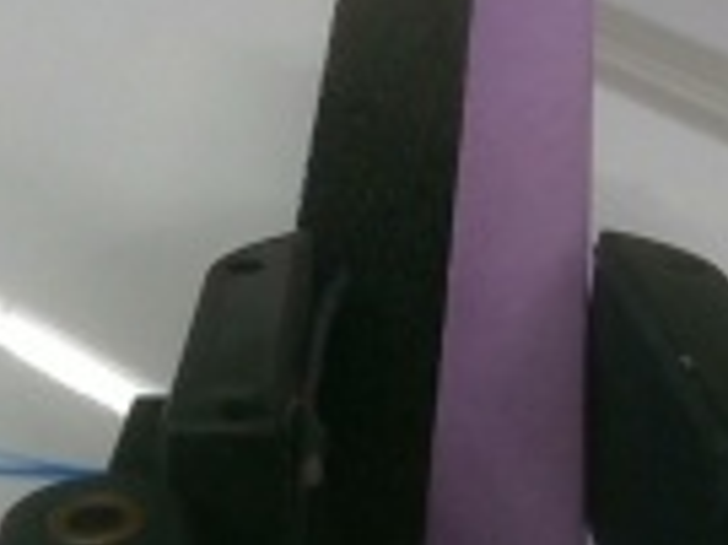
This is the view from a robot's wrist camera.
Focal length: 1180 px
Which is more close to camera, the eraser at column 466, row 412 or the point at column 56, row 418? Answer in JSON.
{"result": "eraser at column 466, row 412"}
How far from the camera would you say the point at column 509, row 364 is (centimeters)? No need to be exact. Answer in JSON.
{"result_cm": 9}
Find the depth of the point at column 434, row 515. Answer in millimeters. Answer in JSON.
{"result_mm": 86}
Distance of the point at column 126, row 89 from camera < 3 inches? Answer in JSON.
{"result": false}
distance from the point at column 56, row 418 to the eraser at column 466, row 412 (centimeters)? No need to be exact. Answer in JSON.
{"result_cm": 8}
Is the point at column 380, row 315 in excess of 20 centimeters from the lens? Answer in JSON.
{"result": false}
